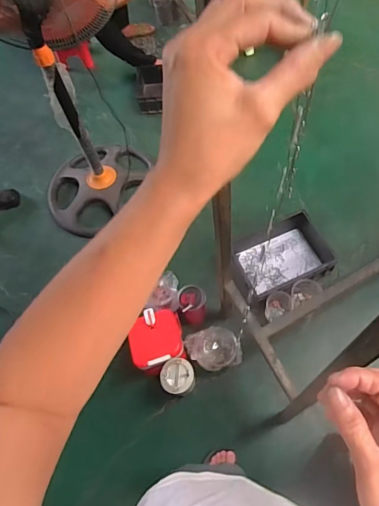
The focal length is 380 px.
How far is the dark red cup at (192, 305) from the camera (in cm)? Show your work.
Edge pixels: (192, 285), (192, 326)
True size ≈ 14.1 cm
Apparent size = 326 − 285 = 41 px
Depth = focal length × true size ÷ apparent size = 380 × 14.1 ÷ 41 = 130.7 cm
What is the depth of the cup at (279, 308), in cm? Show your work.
Edge pixels: (277, 291), (277, 319)
True size ≈ 9.8 cm
Apparent size = 319 − 291 = 28 px
Depth = focal length × true size ÷ apparent size = 380 × 9.8 ÷ 28 = 133.0 cm
